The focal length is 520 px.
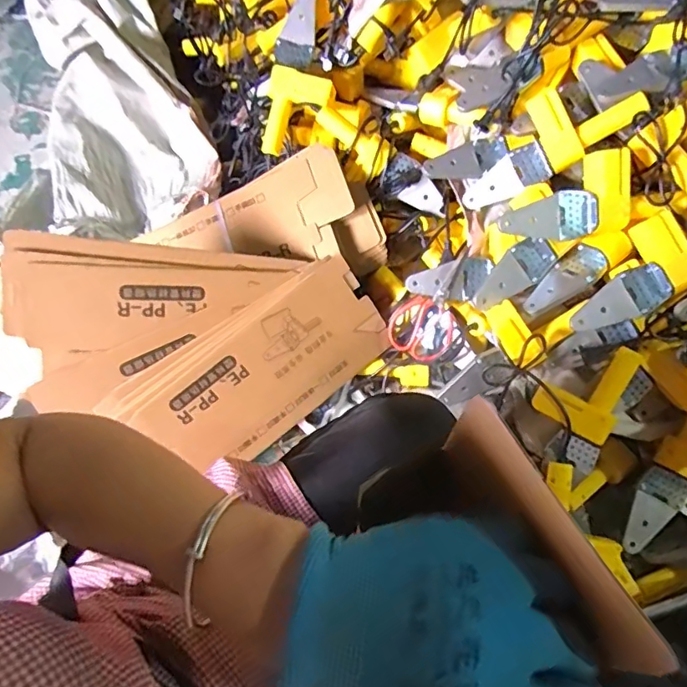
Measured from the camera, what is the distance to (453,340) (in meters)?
0.879

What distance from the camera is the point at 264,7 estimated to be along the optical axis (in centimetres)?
102.8

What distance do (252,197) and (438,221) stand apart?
12.80 inches

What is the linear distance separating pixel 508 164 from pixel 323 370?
0.447 meters

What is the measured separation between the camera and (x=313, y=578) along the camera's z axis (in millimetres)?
219

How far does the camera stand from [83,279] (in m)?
0.761

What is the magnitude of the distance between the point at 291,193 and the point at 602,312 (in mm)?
531

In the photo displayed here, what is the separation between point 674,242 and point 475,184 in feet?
0.999

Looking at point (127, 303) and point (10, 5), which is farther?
point (10, 5)

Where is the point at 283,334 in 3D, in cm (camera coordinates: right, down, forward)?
(-9.6, -1.4, 83.9)

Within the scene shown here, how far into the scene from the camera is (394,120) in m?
0.931

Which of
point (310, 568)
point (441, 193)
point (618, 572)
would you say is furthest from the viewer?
point (441, 193)

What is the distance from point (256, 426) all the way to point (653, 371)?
24.52 inches

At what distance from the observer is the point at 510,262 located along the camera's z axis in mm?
793

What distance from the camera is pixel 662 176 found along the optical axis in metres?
0.764

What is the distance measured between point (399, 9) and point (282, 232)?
1.390 feet

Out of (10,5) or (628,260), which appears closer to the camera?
(628,260)

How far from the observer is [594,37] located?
2.767ft

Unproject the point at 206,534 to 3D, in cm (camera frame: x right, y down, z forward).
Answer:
(-6.7, 9.3, 25.4)

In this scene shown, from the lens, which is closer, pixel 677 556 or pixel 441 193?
pixel 677 556

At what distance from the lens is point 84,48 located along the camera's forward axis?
126.9 centimetres

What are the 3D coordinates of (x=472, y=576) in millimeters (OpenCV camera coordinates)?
(53, 95, 214)

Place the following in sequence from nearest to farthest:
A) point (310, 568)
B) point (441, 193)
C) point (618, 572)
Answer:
point (310, 568), point (618, 572), point (441, 193)
